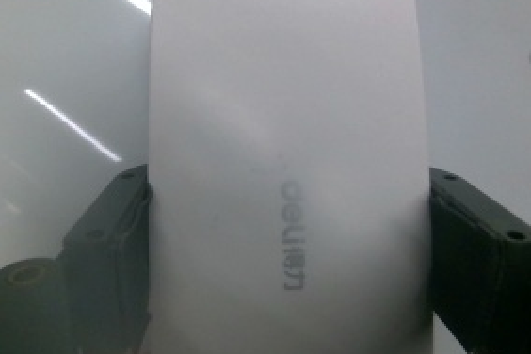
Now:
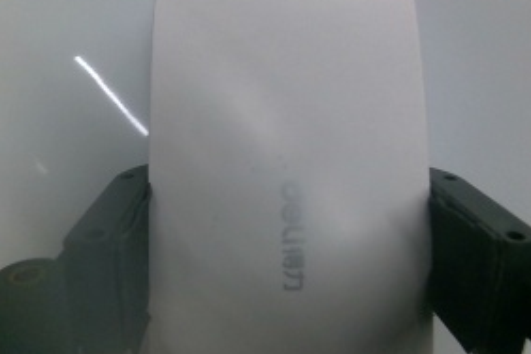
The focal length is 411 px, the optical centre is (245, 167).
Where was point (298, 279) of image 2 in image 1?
moved
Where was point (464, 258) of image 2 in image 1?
on the gripper
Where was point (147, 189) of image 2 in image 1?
on the gripper
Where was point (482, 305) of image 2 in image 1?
on the gripper
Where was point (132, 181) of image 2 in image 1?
on the gripper
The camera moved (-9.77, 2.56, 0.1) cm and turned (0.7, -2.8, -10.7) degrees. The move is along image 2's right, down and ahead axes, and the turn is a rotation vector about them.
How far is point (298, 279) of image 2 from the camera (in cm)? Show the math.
In image 1: it moved, so can't triangulate
Depth by eye: about 8.3 cm
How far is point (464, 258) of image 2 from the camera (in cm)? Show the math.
In image 1: it moves with the camera, so can't triangulate
Depth by eye: about 7.7 cm
